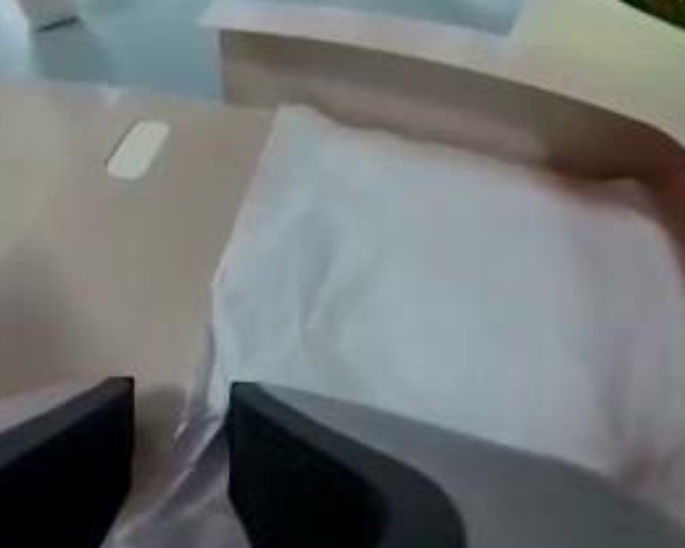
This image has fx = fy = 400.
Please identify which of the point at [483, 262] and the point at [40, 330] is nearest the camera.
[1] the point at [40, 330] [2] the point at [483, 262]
1
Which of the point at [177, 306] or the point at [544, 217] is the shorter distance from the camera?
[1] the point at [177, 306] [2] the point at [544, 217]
1
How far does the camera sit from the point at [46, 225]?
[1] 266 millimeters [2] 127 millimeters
2
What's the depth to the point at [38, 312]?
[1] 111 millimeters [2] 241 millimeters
1
